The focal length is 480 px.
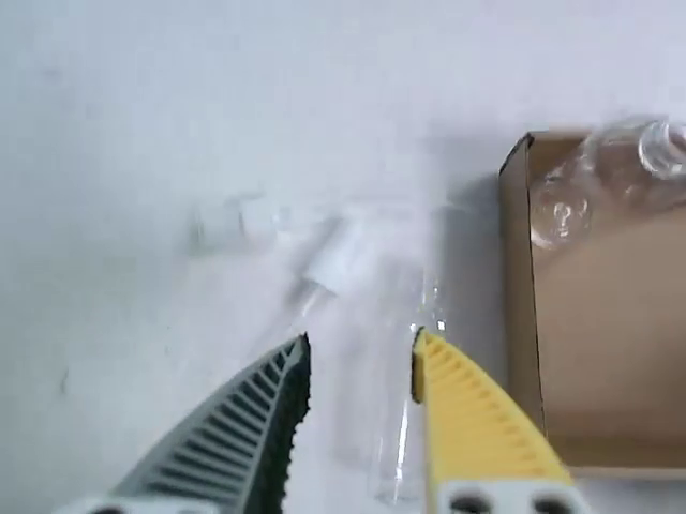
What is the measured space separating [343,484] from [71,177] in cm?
22.7

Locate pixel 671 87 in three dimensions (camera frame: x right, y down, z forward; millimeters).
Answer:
(194, -101, 285)

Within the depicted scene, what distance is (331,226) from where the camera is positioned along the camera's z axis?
0.271m

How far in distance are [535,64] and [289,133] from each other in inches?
5.96

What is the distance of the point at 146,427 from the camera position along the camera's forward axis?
253mm

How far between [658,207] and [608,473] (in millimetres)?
149

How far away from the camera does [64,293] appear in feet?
0.872

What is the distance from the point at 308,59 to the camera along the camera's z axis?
0.959ft

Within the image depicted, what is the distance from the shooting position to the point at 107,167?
279 mm

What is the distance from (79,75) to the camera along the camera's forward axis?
0.954ft

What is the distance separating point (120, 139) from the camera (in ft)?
0.927

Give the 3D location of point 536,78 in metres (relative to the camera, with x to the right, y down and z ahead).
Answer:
(0.114, -0.107, 0.287)

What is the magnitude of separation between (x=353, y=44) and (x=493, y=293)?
0.170m

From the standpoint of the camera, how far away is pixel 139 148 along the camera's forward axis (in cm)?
28.1

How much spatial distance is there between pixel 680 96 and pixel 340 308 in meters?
0.235

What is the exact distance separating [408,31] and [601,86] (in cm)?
11.8

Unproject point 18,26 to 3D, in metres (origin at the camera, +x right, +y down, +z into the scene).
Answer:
(-0.201, -0.145, 0.298)

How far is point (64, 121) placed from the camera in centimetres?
28.5
